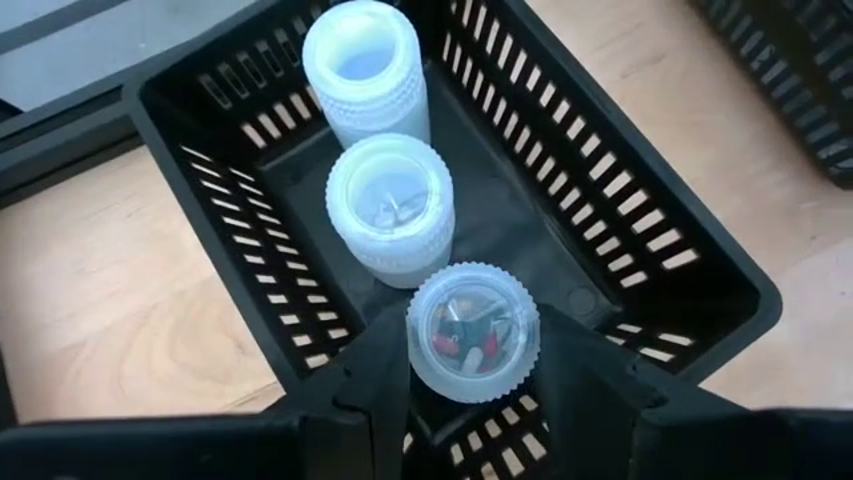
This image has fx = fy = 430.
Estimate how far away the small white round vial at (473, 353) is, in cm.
9.5
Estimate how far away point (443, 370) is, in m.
0.094
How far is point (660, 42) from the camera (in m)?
0.178
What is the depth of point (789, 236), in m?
0.155
